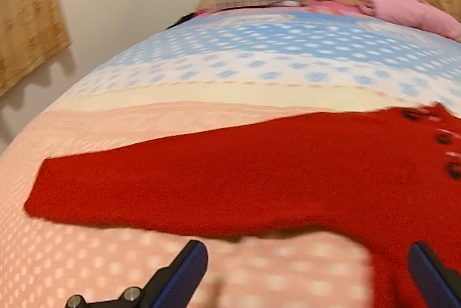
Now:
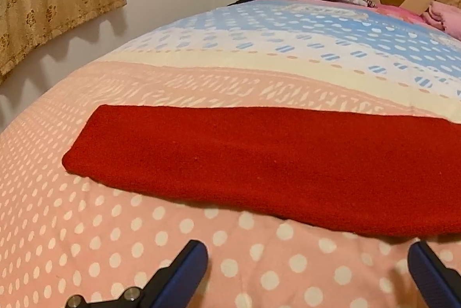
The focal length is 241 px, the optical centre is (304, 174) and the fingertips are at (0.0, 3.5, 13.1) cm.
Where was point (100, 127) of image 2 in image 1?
[47, 177]
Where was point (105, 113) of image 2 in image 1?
[50, 164]
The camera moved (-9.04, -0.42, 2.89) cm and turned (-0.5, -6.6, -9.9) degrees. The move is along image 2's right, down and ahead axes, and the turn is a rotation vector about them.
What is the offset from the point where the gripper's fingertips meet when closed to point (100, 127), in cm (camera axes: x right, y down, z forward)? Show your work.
In image 1: (47, 177)
Lens distortion: too large to triangulate
Depth ≈ 17.6 cm
Right of the camera ≈ -20.7 cm
Down from the camera ≈ -4.8 cm
Offset = (right, down, depth) - fingertips = (-20.7, -4.8, 17.6) - (0.0, 3.5, 13.1) = (-20.7, -8.3, 4.5) cm
Between the fingers? no
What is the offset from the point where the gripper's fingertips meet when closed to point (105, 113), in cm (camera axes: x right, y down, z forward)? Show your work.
In image 1: (50, 164)
Lens distortion: too large to triangulate
Depth ≈ 18.9 cm
Right of the camera ≈ -21.7 cm
Down from the camera ≈ -6.6 cm
Offset = (right, down, depth) - fingertips = (-21.7, -6.6, 18.9) - (0.0, 3.5, 13.1) = (-21.7, -10.1, 5.8) cm
Between the fingers? no
